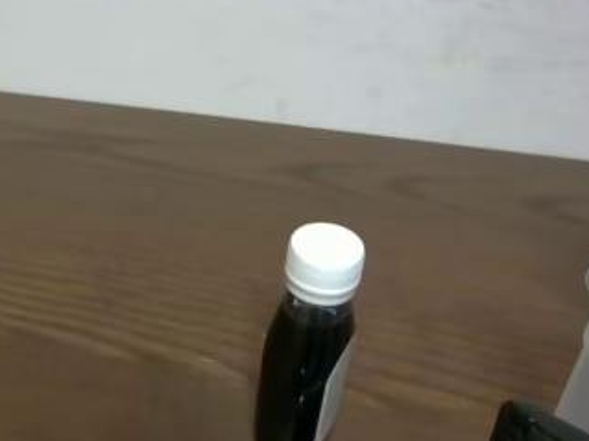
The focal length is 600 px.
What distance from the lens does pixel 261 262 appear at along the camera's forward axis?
41.5 cm

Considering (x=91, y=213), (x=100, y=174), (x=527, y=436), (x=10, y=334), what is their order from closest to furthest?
(x=527, y=436), (x=10, y=334), (x=91, y=213), (x=100, y=174)

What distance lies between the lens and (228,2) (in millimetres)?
562

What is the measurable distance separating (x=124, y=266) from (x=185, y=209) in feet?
0.283

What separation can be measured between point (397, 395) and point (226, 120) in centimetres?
36.7

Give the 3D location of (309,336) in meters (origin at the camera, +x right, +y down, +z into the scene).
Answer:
(0.005, 0.047, 0.247)

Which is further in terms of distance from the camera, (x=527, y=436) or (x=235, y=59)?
(x=235, y=59)

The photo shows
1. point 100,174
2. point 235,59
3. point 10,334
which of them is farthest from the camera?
point 235,59

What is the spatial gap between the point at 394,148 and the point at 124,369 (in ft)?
1.202

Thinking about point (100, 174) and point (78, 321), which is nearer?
point (78, 321)

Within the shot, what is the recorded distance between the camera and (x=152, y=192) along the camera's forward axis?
47.9 cm

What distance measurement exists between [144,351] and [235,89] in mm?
345

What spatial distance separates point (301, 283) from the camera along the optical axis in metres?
0.237

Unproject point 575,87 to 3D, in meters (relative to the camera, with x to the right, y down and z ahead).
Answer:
(0.244, -0.118, 0.579)

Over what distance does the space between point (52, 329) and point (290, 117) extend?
356 millimetres

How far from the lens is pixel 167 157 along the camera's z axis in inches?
20.98

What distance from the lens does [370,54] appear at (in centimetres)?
57.6

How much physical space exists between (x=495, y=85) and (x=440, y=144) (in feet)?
0.234

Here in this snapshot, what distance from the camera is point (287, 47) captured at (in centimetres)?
57.9

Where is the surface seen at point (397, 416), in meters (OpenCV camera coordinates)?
(0.051, 0.100, 0.318)

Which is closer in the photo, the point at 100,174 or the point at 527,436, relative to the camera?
the point at 527,436

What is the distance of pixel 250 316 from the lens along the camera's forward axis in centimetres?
36.7

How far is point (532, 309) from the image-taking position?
409mm
